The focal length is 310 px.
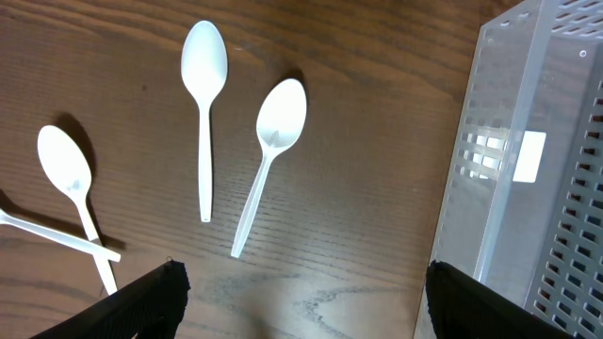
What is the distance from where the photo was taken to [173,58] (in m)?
0.249

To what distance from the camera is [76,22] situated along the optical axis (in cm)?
24.2

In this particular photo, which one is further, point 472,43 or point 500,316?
point 472,43

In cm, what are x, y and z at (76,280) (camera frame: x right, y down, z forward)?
(-21.6, 10.5, 28.8)

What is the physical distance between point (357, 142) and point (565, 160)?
0.618ft

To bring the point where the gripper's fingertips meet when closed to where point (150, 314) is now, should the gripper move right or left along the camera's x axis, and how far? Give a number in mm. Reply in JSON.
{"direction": "left", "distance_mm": 39}

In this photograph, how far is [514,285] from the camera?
11.66 inches

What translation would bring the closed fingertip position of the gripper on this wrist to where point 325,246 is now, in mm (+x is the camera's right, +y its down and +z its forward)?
(21, 37, 191)

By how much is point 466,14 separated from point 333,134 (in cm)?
14.5

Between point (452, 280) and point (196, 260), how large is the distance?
256 mm

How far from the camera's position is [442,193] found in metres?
0.279

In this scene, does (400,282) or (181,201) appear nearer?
(181,201)

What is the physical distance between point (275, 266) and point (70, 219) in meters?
0.192

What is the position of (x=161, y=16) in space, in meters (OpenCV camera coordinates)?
(-0.114, -0.123, 0.242)

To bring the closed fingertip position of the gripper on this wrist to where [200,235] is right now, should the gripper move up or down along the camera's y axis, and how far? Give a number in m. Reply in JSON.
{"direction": "down", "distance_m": 0.027}

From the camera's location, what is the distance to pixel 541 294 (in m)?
0.288

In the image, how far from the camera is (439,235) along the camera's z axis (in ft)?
0.925

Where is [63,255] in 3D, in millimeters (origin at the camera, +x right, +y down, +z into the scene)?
(-225, 80, 283)

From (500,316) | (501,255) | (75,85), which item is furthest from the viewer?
(501,255)

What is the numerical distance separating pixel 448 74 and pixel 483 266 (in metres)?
0.155

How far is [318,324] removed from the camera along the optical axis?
0.304 meters

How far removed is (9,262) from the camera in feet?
0.928

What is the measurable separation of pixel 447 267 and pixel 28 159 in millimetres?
334

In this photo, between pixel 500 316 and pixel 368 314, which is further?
pixel 368 314

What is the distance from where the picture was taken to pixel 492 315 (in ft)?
0.205

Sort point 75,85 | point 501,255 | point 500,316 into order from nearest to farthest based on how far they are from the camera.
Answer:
point 500,316 < point 75,85 < point 501,255

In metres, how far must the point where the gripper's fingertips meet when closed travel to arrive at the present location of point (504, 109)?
0.180
